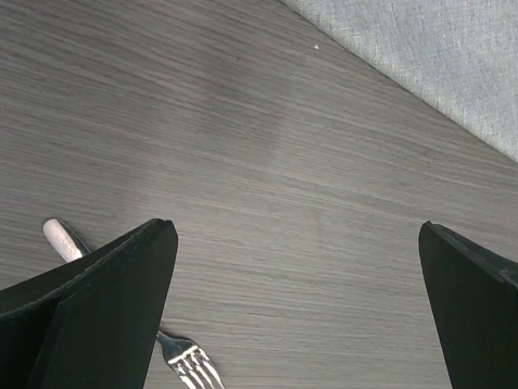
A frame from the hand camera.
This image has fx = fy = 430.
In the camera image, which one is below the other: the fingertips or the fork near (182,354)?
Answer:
the fork near (182,354)
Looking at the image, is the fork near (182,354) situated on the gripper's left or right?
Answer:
left
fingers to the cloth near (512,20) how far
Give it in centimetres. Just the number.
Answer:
25.7
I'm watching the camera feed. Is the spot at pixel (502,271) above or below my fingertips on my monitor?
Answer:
below
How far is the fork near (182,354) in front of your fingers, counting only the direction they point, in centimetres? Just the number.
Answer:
1.2
